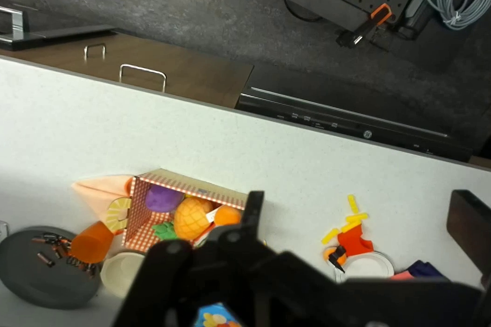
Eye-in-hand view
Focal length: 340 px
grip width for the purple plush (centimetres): 7.3
